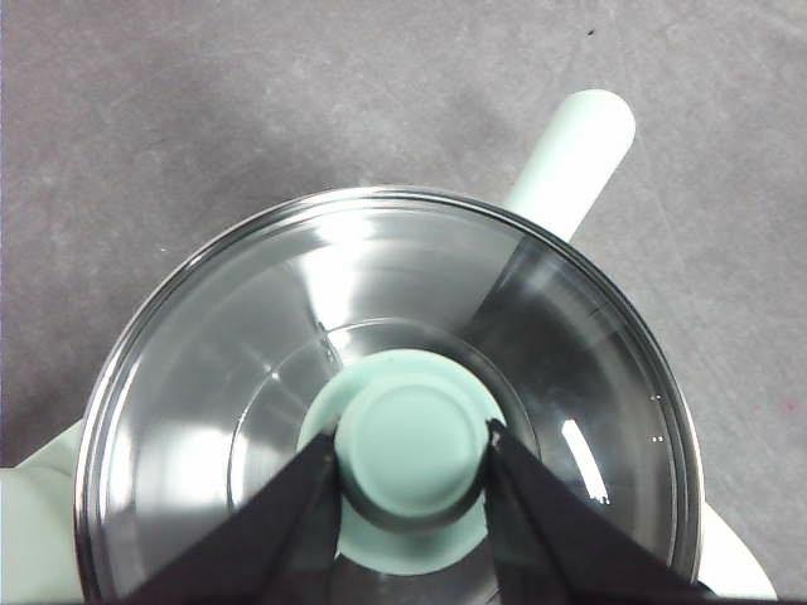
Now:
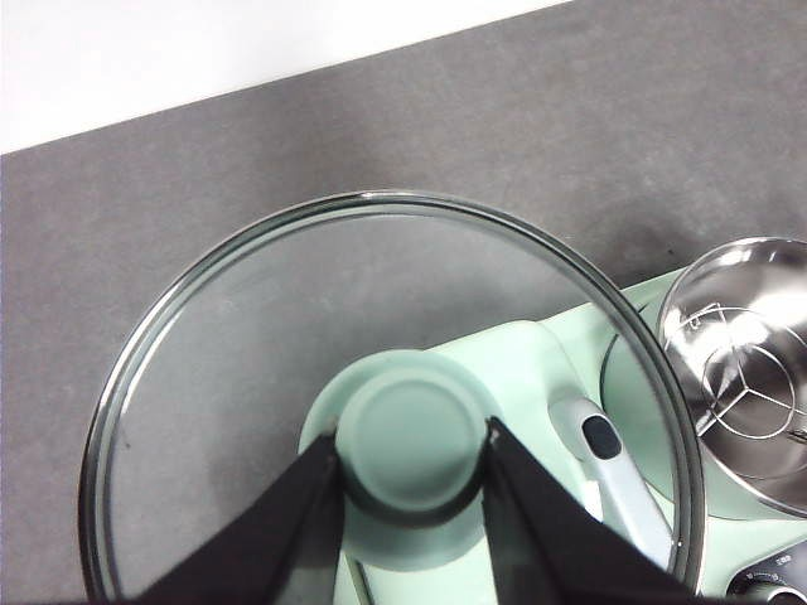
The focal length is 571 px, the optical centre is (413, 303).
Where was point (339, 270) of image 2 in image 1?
out of view
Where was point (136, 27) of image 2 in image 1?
out of view
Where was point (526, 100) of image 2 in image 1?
[66, 49]
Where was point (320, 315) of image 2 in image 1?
out of view
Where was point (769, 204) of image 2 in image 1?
[454, 112]
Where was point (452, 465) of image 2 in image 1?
moved
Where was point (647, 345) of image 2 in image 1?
moved
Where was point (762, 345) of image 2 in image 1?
hidden
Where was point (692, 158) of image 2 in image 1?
[334, 73]
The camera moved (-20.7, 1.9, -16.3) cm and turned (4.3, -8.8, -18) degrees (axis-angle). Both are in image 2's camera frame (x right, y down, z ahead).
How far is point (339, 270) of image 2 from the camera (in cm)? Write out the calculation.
Same point in image 1: out of view, so can't triangulate
Depth by eye ≈ 47.3 cm
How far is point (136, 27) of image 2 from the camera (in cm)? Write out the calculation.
Same point in image 1: out of view, so can't triangulate
Depth by eye ≈ 43.5 cm
